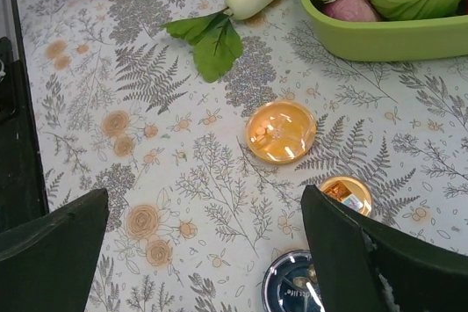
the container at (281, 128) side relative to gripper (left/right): Right.
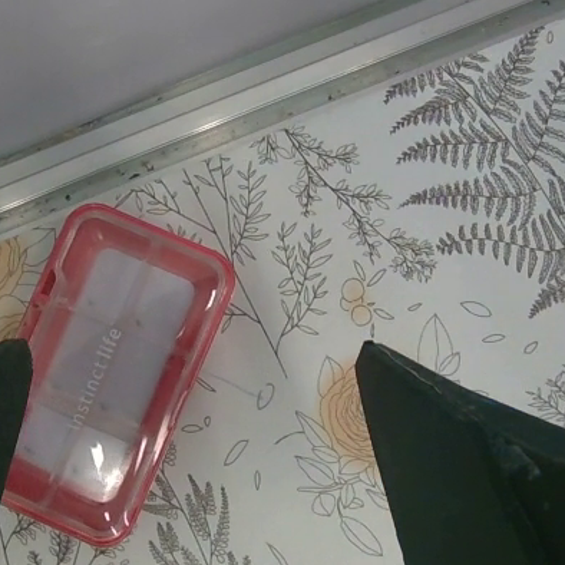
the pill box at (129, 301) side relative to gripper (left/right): Left.
